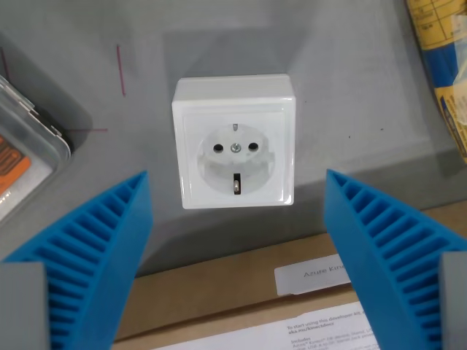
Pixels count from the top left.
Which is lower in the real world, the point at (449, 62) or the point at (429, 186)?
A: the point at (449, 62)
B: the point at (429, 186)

B

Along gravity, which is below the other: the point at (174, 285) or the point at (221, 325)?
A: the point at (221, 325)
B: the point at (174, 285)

B

